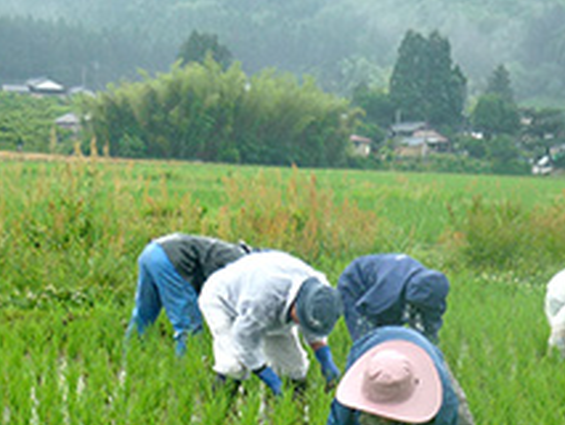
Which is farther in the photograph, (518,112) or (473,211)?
(518,112)

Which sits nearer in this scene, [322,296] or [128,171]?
[322,296]

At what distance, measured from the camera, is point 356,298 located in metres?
5.01

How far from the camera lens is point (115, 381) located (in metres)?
5.12

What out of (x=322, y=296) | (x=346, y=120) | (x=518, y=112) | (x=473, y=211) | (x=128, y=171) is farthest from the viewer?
(x=518, y=112)

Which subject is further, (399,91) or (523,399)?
(399,91)

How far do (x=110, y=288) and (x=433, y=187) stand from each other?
14831 mm

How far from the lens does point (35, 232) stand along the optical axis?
8070 mm

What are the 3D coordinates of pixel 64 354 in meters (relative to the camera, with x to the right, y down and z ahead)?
(-1.38, 0.90, 5.76)

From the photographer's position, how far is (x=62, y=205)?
8150mm

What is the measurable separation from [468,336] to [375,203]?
8822 millimetres

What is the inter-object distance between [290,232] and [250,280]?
4731mm

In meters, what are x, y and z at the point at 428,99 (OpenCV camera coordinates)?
(7.87, -5.99, 51.33)

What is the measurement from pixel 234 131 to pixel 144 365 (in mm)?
31381

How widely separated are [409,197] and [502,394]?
13034 mm

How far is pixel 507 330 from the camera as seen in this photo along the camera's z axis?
6508 mm

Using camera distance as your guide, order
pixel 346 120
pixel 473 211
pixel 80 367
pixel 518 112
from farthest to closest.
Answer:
pixel 518 112 > pixel 346 120 > pixel 473 211 > pixel 80 367

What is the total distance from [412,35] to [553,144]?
10.2 m

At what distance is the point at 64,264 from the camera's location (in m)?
7.87

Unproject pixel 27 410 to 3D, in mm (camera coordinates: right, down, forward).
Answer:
(-1215, 942, 4286)

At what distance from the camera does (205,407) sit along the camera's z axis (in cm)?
444

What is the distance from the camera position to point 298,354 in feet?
15.8

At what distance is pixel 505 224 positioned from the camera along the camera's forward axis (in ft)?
35.2
